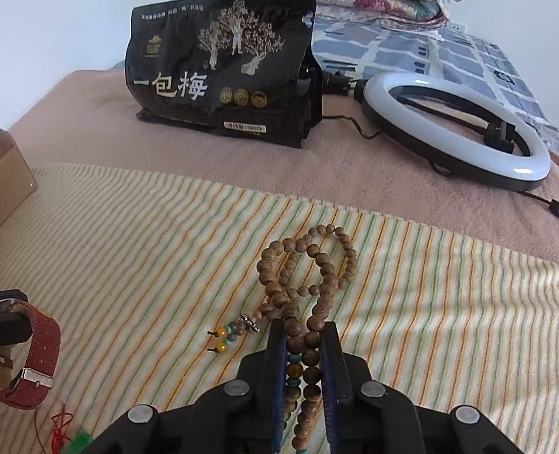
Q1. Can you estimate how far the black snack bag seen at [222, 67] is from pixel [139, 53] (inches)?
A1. 5.0

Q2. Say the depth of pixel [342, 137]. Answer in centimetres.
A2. 31.1

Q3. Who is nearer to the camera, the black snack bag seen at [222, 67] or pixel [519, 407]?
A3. pixel [519, 407]

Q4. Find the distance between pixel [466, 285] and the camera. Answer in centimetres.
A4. 18.4

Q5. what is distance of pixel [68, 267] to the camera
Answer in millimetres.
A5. 211

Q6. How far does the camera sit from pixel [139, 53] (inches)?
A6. 11.9

